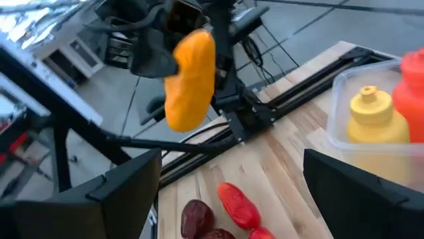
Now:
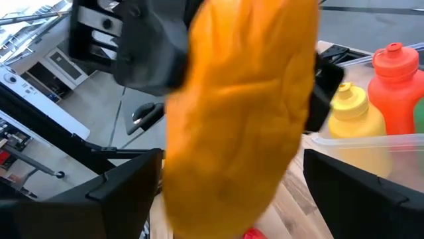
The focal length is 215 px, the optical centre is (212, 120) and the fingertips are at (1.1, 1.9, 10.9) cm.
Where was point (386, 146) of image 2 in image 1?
[409, 155]
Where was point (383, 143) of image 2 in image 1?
[406, 151]
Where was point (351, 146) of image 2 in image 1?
[371, 152]
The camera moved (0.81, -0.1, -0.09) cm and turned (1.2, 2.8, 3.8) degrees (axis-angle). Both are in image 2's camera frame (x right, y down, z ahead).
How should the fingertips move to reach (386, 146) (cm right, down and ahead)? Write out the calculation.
Match in image 1: (409, 155)
Lens distortion: small
Without the rotation = (409, 155) rotated by (-1.2, -2.8, -3.8) degrees = (393, 146)
Disparity in x = 393 - 386 = 7 px, too small to triangulate
Estimated depth: about 26.2 cm
Right of the camera: about 21.5 cm
Down from the camera: about 3.2 cm
Offset = (right, down, depth) - fingertips = (21.5, 3.2, 26.2) - (1.1, 1.9, 10.9) = (20.4, 1.3, 15.3) cm
Would closing now pinch that exact spot? no
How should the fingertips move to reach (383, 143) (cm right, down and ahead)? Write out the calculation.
Match in image 1: (406, 151)
Lens distortion: small
Without the rotation = (406, 151) rotated by (-1.2, -2.8, -3.8) degrees = (390, 142)
Disparity in x = 390 - 383 = 7 px, too small to triangulate
Estimated depth: about 26.3 cm
Right of the camera: about 21.3 cm
Down from the camera: about 2.8 cm
Offset = (right, down, depth) - fingertips = (21.3, 2.8, 26.3) - (1.1, 1.9, 10.9) = (20.2, 0.9, 15.4) cm
Would closing now pinch that exact spot? no
